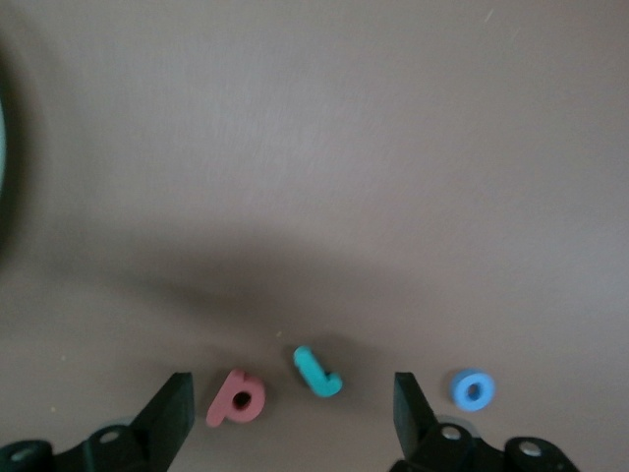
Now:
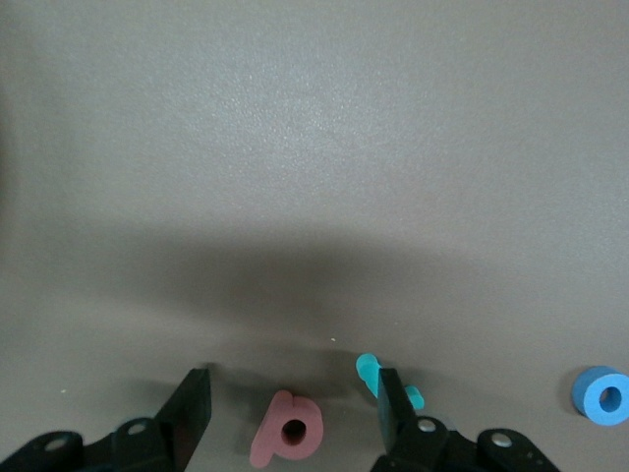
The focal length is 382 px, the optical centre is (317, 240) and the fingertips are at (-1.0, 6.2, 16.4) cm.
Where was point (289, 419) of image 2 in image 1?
[239, 391]
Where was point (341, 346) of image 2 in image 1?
[285, 338]
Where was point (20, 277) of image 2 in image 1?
[40, 267]
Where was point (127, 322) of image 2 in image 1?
[122, 308]
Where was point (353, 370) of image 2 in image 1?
[291, 357]
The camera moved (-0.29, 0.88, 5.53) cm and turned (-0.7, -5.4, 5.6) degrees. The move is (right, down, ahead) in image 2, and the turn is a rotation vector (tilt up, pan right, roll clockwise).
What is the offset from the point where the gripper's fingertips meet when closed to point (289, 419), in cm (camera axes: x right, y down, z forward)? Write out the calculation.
Same point in image 1: (239, 391)
Lens distortion: small
Corrected for the turn = (239, 391) rotated by (0.7, 5.4, -5.6) degrees = (291, 389)
Shift in y = 389 - 419 = -30 px
Pixels from centre = 389 - 240 = 149 px
Depth = (focal length * move down - pixels from centre * move ahead) / shift = (382 * 0.88 - 149 * 5.53) / (-30) = (336.16 - 823.97) / (-30) = -487.81 / (-30) = 16.3 cm
Right of the camera = (x - centre x) * depth / focal length = (289 - 317) * 16.3 / 382 = -1.2 cm
Down from the camera = (y - centre y) * depth / focal length = (419 - 240) * 16.3 / 382 = 7.6 cm
Offset = (right, down, depth) - fingertips = (-1.2, 7.6, 16.3) - (-1.0, 6.2, 16.4) = (-0.2, 1.4, -0.1) cm
Between the fingers? maybe
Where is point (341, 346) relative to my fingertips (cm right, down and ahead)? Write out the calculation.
Same point in image 1: (285, 338)
Lens distortion: small
Corrected for the turn = (285, 338) rotated by (0.7, 5.4, -5.6) degrees = (330, 334)
Shift in y = 334 - 346 = -12 px
Pixels from centre = 334 - 240 = 94 px
Depth = (focal length * move down - pixels from centre * move ahead) / shift = (382 * 0.88 - 94 * 5.53) / (-12) = (336.16 - 519.82) / (-12) = -183.66 / (-12) = 15.3 cm
Right of the camera = (x - centre x) * depth / focal length = (341 - 317) * 15.3 / 382 = 1.0 cm
Down from the camera = (y - centre y) * depth / focal length = (346 - 240) * 15.3 / 382 = 4.2 cm
Offset = (right, down, depth) - fingertips = (1.0, 4.2, 15.3) - (-1.0, 6.2, 16.4) = (2.0, -2.0, -1.1) cm
Between the fingers? no
